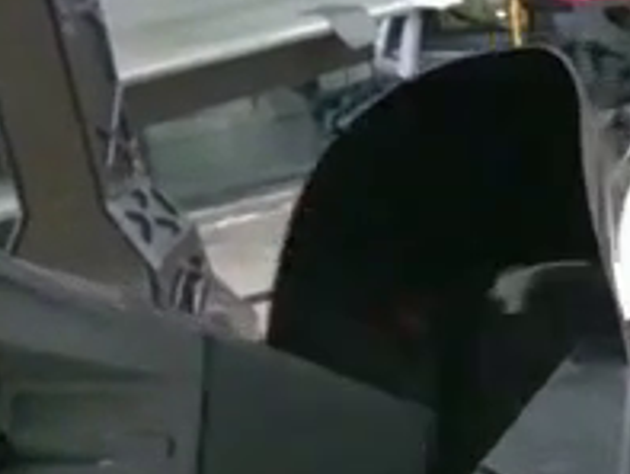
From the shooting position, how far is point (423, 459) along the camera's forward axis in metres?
0.163

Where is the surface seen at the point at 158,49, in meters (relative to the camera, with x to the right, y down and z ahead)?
(-0.149, -0.187, 1.082)

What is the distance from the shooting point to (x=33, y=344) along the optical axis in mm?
164

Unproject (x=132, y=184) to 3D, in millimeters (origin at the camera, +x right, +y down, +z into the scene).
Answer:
(-72, -22, 451)

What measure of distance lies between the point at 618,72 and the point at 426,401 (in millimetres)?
3429

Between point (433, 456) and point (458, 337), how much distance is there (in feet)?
0.062

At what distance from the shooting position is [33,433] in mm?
166

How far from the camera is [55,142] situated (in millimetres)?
424

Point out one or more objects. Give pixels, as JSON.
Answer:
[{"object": "dark rounded mini plate", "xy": [442, 248]}]

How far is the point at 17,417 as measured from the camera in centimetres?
16.7

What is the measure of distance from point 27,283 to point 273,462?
4.5cm

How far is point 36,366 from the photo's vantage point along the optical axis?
16.5cm

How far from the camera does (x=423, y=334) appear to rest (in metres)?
0.168

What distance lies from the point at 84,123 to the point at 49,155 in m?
0.018

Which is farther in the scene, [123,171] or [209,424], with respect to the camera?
[123,171]

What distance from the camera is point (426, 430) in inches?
6.45
